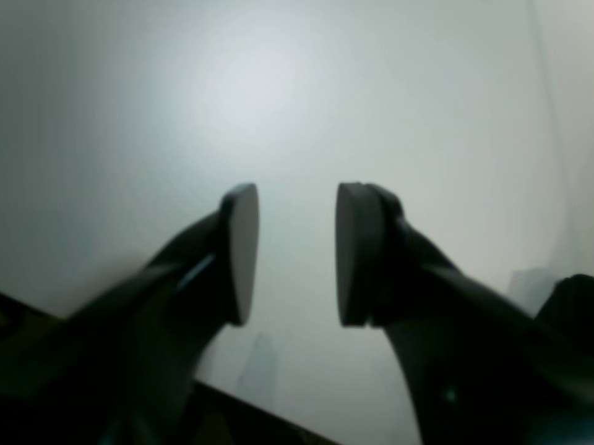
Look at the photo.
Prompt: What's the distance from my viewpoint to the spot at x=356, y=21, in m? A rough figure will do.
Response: I'd say 0.21 m.

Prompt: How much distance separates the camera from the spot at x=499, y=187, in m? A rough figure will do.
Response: Looks like 0.28 m.

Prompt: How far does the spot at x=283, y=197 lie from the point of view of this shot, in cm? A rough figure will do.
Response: That's 19 cm.

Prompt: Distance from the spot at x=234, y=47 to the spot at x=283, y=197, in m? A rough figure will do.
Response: Around 0.08 m.

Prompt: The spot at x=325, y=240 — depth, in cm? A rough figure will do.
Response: Close to 20 cm.

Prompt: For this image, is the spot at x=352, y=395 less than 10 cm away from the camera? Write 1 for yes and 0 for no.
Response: 0

